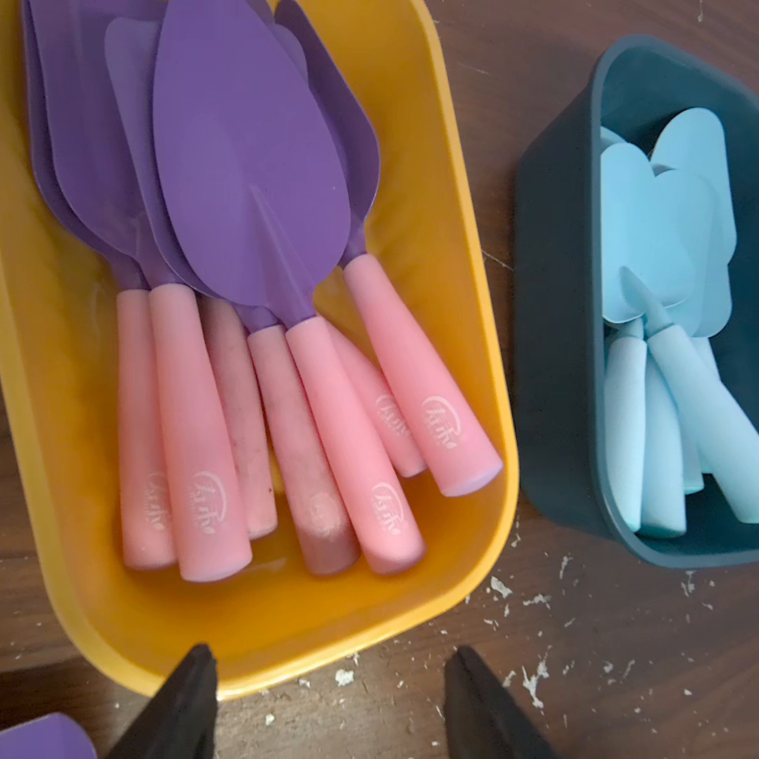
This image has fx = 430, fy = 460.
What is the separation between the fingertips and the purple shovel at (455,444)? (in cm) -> 9.1 centimetres.
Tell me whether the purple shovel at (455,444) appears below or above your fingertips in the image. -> Above.
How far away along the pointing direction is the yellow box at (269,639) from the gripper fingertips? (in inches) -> 1.2 inches.
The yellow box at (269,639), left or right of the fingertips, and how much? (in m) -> Left 0.019 metres.
